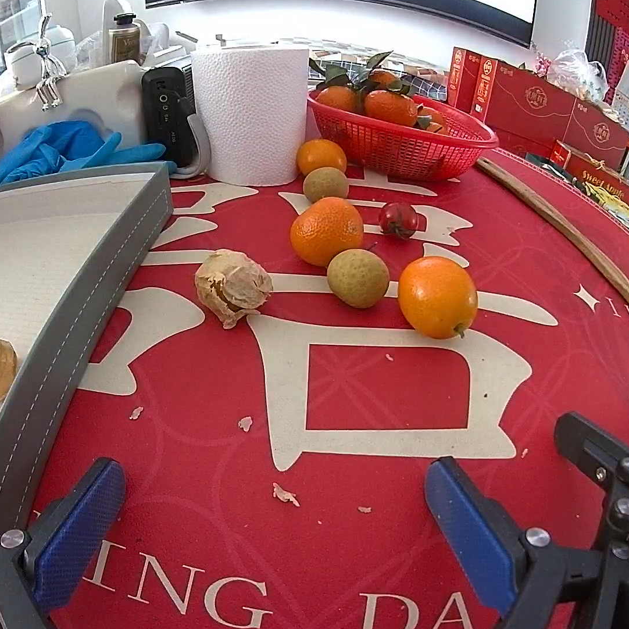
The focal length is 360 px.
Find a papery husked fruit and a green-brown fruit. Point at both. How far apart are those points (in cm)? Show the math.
Papery husked fruit: at (232, 286), depth ≈ 13.5 cm
Green-brown fruit: at (357, 278), depth ≈ 14.2 cm
Gap in the image plane ≈ 5.1 cm
Depth gap = 14.2 − 13.5 = 0.7 cm
Straight-line distance = √(gap in the image plane² + depth gap²) = √(5.1² + 0.7²) = 5.1 cm
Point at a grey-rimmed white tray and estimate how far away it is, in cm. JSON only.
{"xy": [92, 307], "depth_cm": 13.5}
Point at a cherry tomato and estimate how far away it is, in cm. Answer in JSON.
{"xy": [398, 220], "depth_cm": 17.5}
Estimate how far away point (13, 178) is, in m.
0.193
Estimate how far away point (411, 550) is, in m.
0.097
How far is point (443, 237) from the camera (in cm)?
19.4
